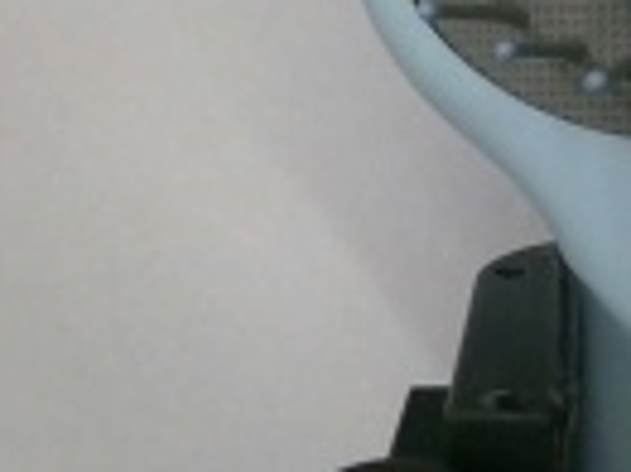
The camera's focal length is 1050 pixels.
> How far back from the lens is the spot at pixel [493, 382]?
7.5 centimeters.
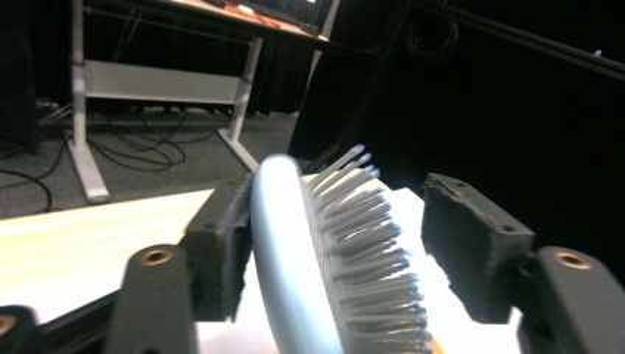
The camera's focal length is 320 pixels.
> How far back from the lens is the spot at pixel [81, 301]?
22.7 centimeters.
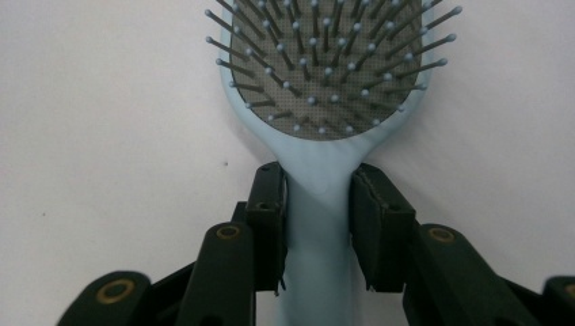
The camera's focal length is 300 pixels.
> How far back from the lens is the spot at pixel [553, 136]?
10.2 centimeters.
